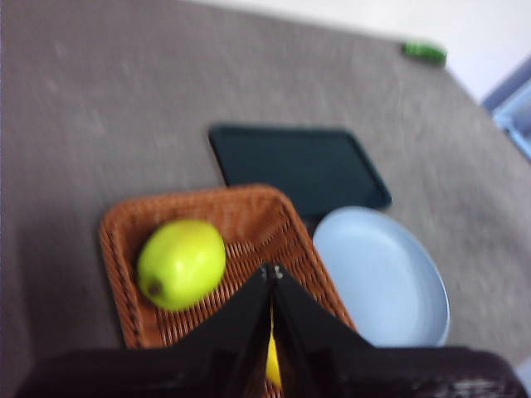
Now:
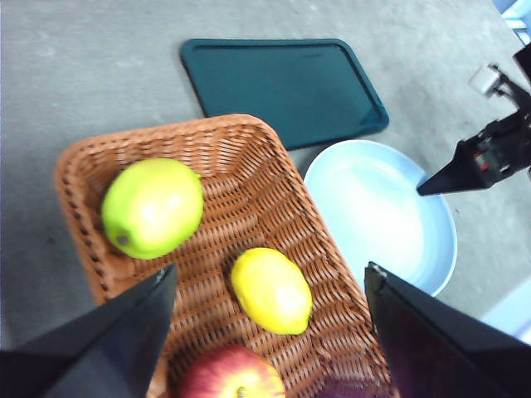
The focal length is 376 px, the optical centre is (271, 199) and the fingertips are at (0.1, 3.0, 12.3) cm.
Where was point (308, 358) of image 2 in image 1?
out of view
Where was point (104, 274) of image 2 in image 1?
[135, 319]
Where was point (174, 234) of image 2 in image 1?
[200, 287]
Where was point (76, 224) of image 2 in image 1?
[116, 274]
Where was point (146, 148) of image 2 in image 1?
[178, 211]
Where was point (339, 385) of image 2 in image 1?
out of view
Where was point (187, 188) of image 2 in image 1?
[214, 247]
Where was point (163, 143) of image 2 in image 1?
[193, 208]
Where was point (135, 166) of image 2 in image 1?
[169, 225]
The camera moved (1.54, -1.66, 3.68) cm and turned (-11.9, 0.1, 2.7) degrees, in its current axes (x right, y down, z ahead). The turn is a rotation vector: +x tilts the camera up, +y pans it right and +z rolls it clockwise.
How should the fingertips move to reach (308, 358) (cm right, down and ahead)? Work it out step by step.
Match in image 1: out of view, so can't triangulate
Depth ≈ 34.8 cm
Right of the camera = (x - centre x) * depth / focal length = (308 - 271) * 34.8 / 376 = 3.4 cm
Down from the camera = (y - centre y) * depth / focal length = (358 - 199) * 34.8 / 376 = 14.7 cm
From the fingertips = (right, down, depth) - fingertips = (3.4, 14.7, 34.8) - (0.1, 3.0, 12.3) = (3.3, 11.7, 22.5) cm
Between the fingers? no
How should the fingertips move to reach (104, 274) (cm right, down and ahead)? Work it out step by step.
Match in image 1: (135, 319)
Lens distortion: small
Corrected for the turn = (135, 319) rotated by (11.9, -0.1, -2.7) degrees = (144, 243)
Parallax in x = 144 - 104 = 40 px
Pixels from centre = 144 - 271 = -127 px
Depth = (focal length * move right - pixels from centre * move ahead) / parallax = (376 * 1.54 - (-127) * 3.68) / 40 = (579.04 - (-467.36)) / 40 = 1046.4 / 40 = 26.2 cm
Right of the camera = (x - centre x) * depth / focal length = (104 - 271) * 26.2 / 376 = -11.6 cm
Down from the camera = (y - centre y) * depth / focal length = (274 - 199) * 26.2 / 376 = 5.2 cm
From the fingertips = (right, down, depth) - fingertips = (-11.6, 5.2, 26.2) - (0.1, 3.0, 12.3) = (-11.7, 2.2, 13.9) cm
Between the fingers? no
